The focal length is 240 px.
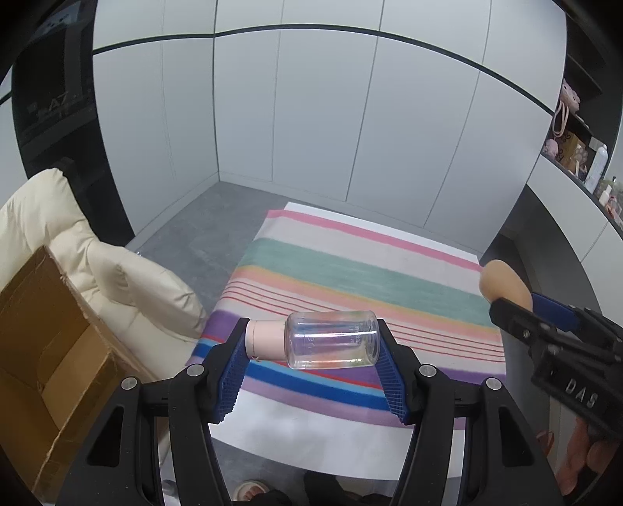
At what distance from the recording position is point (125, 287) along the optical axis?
13.81 inches

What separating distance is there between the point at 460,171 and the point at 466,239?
1.397ft

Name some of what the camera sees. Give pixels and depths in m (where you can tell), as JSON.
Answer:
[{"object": "sponge", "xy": [504, 282], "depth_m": 0.121}, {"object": "clear bottle", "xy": [331, 339]}, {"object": "cream padded cushion", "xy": [116, 273], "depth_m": 0.333}, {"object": "open cardboard box", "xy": [50, 350]}, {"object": "striped cloth", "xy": [351, 273], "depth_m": 0.463}]

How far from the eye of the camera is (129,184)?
2.782 ft

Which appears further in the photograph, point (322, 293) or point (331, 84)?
point (331, 84)

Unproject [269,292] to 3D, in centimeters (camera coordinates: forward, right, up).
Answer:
(41.3, -7.0, -5.1)

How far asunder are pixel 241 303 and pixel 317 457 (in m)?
0.274

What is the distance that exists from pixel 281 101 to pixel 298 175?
44.3 cm

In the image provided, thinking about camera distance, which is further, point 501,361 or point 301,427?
point 501,361

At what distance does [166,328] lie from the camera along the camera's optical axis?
37.2 centimetres

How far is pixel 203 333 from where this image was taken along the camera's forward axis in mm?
352

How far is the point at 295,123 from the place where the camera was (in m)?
1.093

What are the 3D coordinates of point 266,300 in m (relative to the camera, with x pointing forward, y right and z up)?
(0.401, -0.073, -0.064)

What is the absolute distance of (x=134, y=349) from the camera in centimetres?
34.2

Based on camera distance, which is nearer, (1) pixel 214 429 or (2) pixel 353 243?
(1) pixel 214 429

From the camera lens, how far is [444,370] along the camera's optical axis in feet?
1.087

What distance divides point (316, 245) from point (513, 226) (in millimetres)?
1920

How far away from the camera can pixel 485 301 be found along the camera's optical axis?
442 mm
